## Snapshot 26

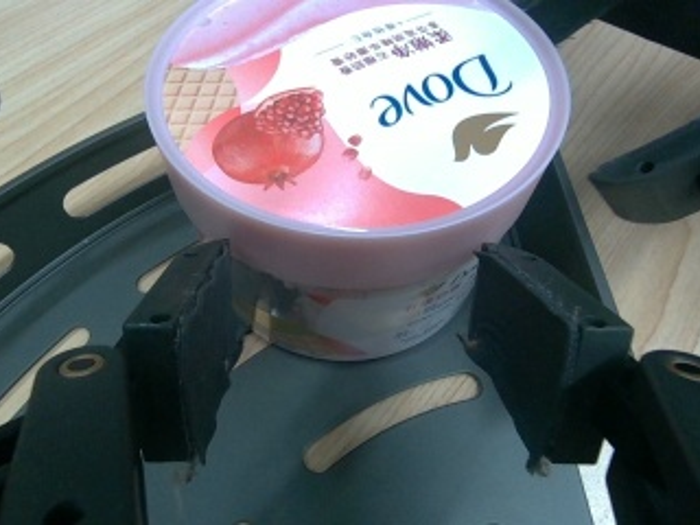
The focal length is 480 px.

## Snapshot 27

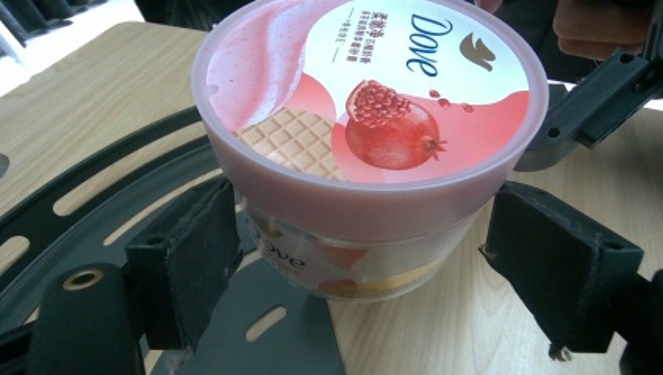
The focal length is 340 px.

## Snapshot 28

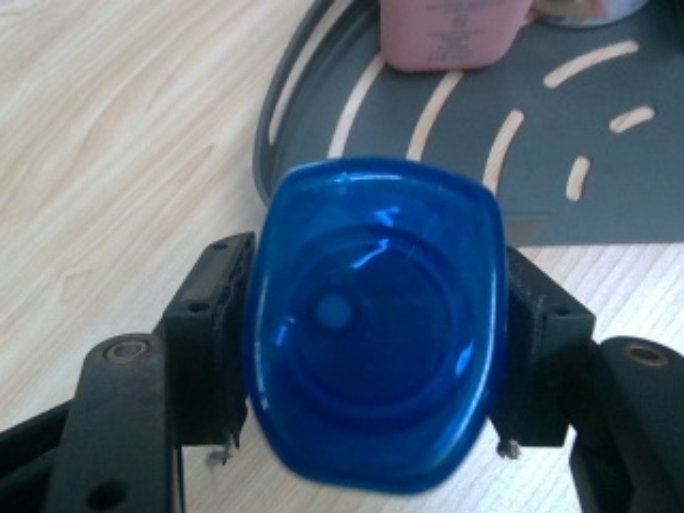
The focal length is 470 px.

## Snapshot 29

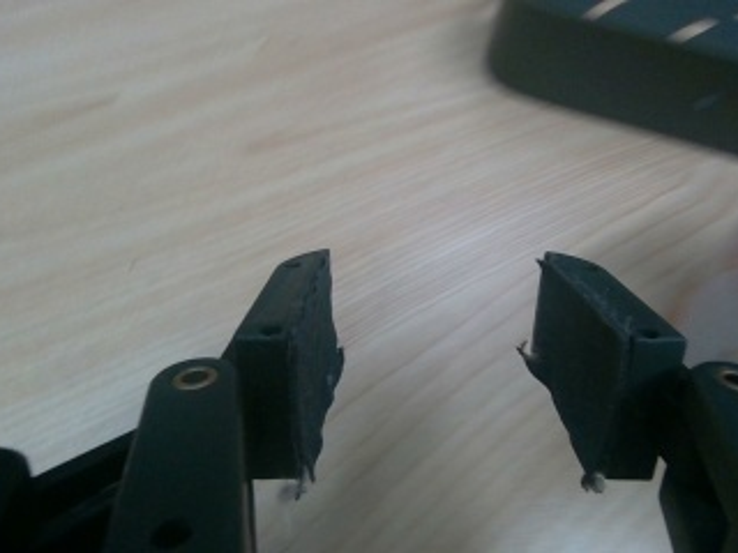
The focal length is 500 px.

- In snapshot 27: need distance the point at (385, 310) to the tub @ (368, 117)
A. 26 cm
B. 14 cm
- B
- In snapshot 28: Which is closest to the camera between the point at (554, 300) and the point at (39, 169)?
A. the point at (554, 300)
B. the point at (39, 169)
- A
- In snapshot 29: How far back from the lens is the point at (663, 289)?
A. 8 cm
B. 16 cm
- B
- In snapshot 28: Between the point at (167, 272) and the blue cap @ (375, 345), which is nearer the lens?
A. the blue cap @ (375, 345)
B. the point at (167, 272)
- A
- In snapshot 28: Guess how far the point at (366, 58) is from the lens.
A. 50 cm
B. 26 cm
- B
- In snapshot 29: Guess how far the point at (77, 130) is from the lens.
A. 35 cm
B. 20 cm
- B
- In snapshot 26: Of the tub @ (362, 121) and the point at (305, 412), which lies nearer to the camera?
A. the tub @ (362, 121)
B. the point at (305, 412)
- A
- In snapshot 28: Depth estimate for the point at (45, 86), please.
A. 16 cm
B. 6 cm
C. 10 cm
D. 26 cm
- D
